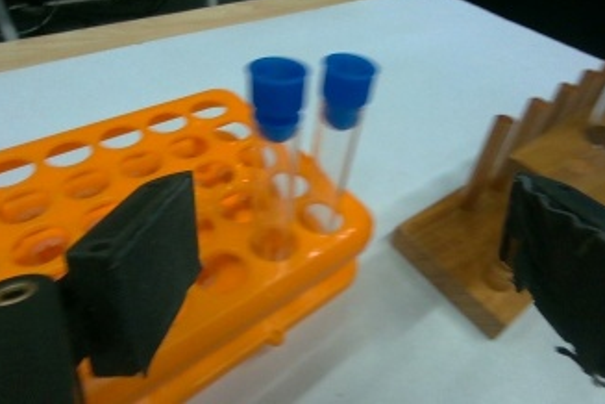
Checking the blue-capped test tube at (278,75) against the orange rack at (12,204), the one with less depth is the blue-capped test tube.
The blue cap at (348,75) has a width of 1.3 centimetres.
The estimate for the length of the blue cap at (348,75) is 2.2 centimetres.
